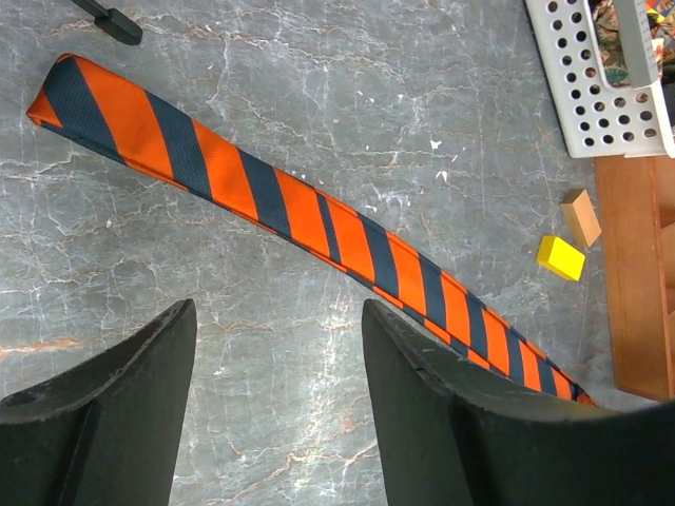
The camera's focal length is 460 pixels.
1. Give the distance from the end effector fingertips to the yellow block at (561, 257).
0.354 metres
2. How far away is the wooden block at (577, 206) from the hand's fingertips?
0.377 metres
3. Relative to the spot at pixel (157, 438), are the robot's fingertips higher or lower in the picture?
higher
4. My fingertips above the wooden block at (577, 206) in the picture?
no
